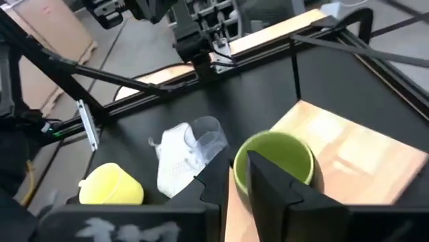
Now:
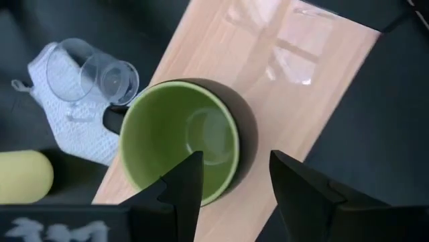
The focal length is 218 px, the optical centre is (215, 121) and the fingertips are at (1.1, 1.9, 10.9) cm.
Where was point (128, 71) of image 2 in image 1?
[227, 148]
